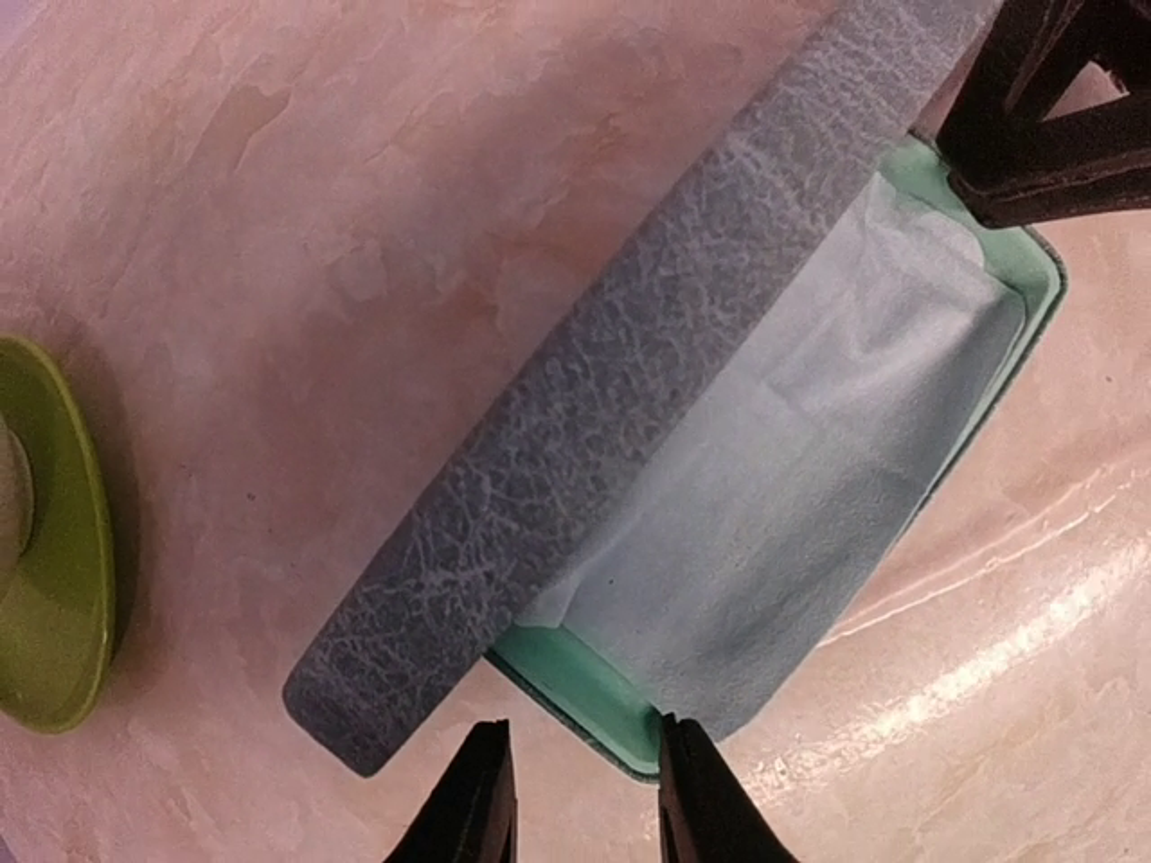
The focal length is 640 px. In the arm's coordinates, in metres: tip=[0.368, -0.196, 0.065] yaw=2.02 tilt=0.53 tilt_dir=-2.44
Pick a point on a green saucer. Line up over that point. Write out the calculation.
Green saucer: at (58, 603)
Going straight down, the gripper lands at: (614, 655)
Offset right in the image ≈ -0.203 m
Offset up in the image ≈ -0.004 m
Image right, in the arm's axes = (cos(yaw), sin(yaw)) = (cos(2.02), sin(2.02)) = (-0.434, 0.901)
Image up, in the arm's axes = (-sin(yaw), cos(yaw)) = (-0.901, -0.434)
Move = offset right × image right + offset up × image up = -0.203 × (-0.434, 0.901) + (-0.004) × (-0.901, -0.434) = (0.092, -0.181) m
Goal = tip + move = (0.368, -0.196) + (0.092, -0.181) = (0.460, -0.377) m
Length of the move = √(0.092² + (-0.181)²) = 0.203 m
Lined up already (within 0.02 m)? 0.203 ≥ 0.02, so no
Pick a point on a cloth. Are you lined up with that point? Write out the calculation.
Cloth: at (765, 511)
Going straight down, the gripper lands at: (614, 655)
Offset right in the image ≈ 0.035 m
Offset up in the image ≈ 0.034 m
Image right, in the arm's axes = (cos(yaw), sin(yaw)) = (cos(2.02), sin(2.02)) = (-0.434, 0.901)
Image up, in the arm's axes = (-sin(yaw), cos(yaw)) = (-0.901, -0.434)
Move = offset right × image right + offset up × image up = 0.035 × (-0.434, 0.901) + 0.034 × (-0.901, -0.434) = (-0.046, 0.017) m
Goal = tip + move = (0.368, -0.196) + (-0.046, 0.017) = (0.322, -0.179) m
Length of the move = √((-0.046)² + 0.017²) = 0.049 m
Lined up (within 0.02 m)? 0.049 ≥ 0.02, so no
